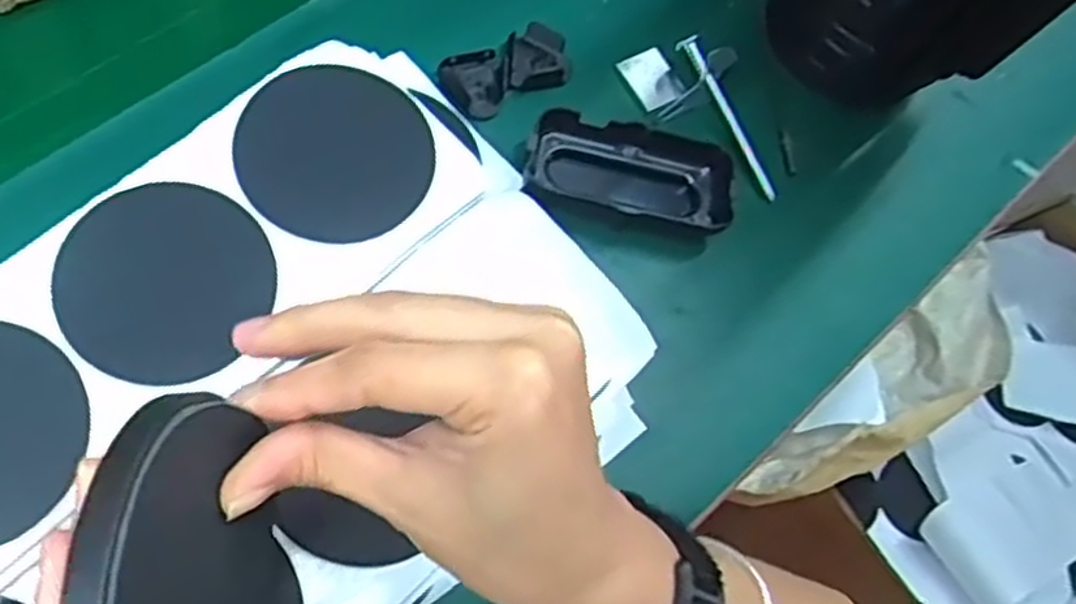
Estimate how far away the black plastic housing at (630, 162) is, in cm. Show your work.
Edge pixels: (531, 141), (731, 195)
Real size ≈ 11.1 cm
Size in the image = √((731 − 531)² + (195 − 141)²) = 207 px
Focal length ≈ 900 px
Depth = focal length × real size / size in the image = 900 × 11.1 / 207 = 48.3 cm
